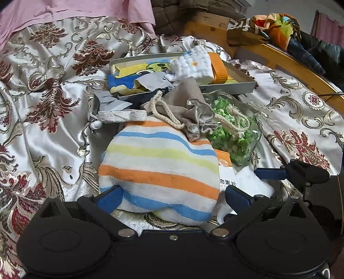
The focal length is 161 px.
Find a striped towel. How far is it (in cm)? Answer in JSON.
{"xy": [159, 167], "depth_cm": 13.6}
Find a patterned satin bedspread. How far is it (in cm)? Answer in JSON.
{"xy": [53, 90], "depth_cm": 23.9}
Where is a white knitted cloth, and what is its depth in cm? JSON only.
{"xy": [191, 66], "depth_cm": 34.9}
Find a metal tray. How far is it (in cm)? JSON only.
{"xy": [227, 87], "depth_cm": 34.7}
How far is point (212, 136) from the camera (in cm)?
23.5
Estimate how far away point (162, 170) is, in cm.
13.5
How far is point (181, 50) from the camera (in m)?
0.56
